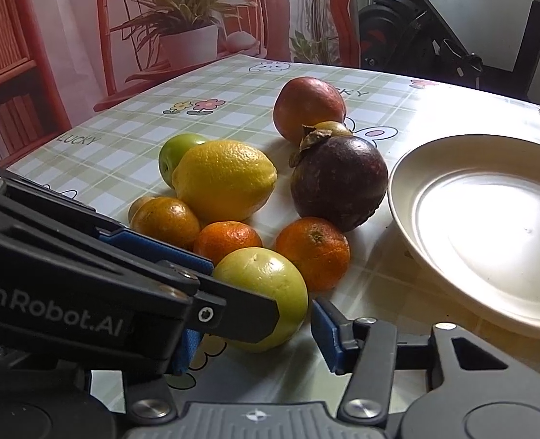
From the lens, point [204, 102] is about 18 in away.
The depth of point [344, 2] is 42 in.
Point [391, 247] appears at a camera distance of 8 in.
The vector from point [391, 247] to point [286, 181] has a length of 4 in.
Along the optical axis, point [445, 206] is offset behind point [109, 349] by 6 in.
In this photo, of point [286, 181] and point [461, 338], the more distant one is point [286, 181].
